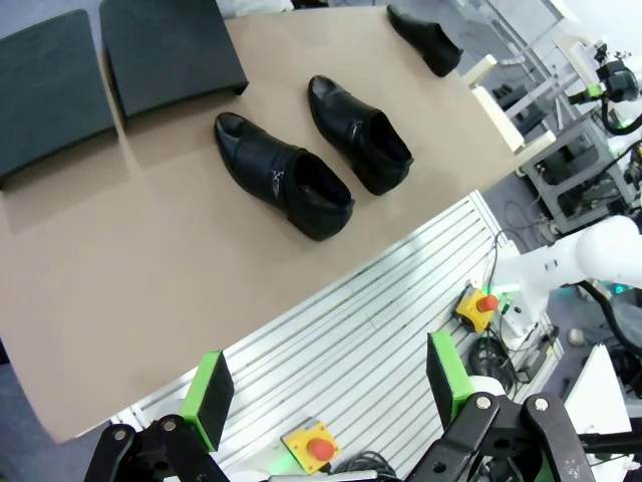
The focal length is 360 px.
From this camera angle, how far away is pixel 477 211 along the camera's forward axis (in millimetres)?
973

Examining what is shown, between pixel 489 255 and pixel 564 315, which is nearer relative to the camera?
pixel 489 255

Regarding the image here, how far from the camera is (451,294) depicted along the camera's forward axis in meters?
0.844

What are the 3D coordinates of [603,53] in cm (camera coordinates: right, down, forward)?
(205.2, -140.7, 180.4)

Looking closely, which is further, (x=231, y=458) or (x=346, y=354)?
(x=346, y=354)

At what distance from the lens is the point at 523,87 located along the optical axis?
220.1cm

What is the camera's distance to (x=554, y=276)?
0.720m

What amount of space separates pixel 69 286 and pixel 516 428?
1.752 feet

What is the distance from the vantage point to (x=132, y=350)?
0.439 metres

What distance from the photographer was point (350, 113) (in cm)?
62.6

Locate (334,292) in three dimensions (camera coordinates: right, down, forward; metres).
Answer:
(0.025, 0.093, 0.732)

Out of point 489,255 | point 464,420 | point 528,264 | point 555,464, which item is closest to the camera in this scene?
point 555,464

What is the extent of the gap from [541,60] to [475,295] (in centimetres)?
354.0

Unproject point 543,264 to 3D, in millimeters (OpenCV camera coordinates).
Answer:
(519, 42, 748)

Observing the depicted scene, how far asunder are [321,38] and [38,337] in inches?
32.03

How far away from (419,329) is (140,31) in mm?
808

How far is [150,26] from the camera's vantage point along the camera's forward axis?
484mm

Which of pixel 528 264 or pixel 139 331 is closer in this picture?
pixel 139 331

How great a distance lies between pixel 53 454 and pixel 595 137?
3.102 meters

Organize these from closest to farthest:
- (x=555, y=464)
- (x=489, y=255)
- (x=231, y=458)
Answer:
(x=555, y=464) → (x=231, y=458) → (x=489, y=255)

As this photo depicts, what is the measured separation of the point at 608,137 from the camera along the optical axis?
70.20 inches

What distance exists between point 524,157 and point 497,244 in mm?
548

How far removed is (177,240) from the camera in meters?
0.509
